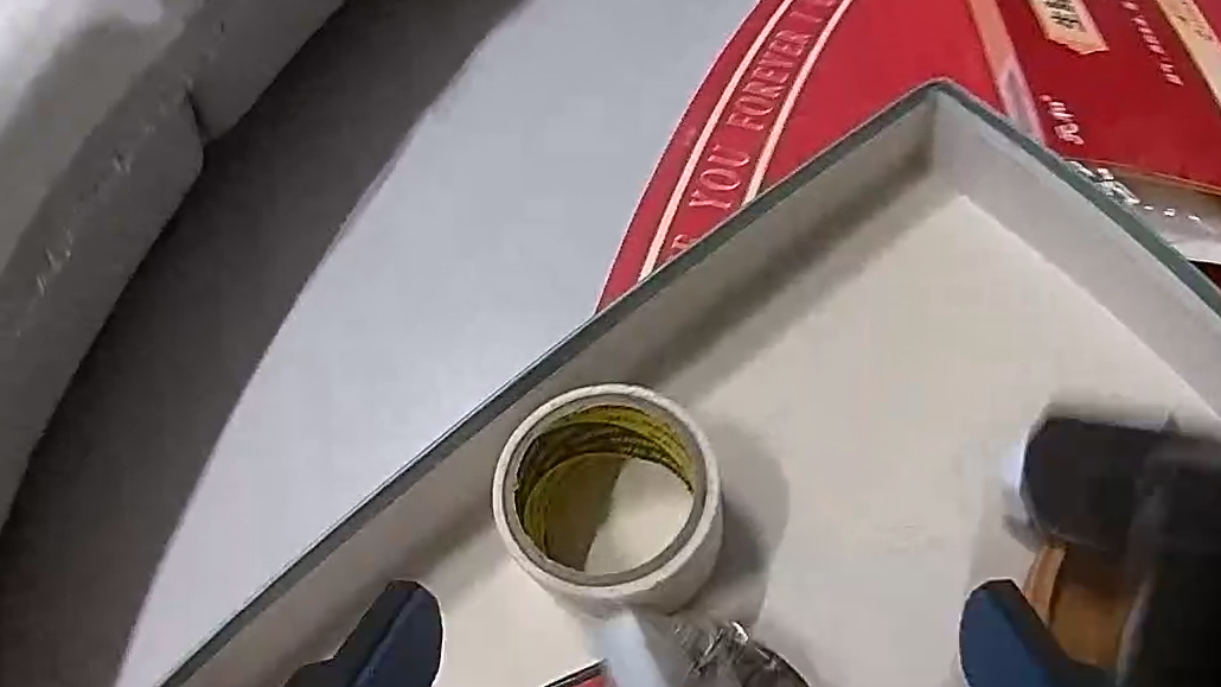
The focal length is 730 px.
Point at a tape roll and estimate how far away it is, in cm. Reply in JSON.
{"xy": [555, 476], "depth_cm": 17.2}
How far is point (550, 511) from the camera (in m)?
0.173
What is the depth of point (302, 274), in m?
0.746
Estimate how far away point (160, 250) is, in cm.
75.9
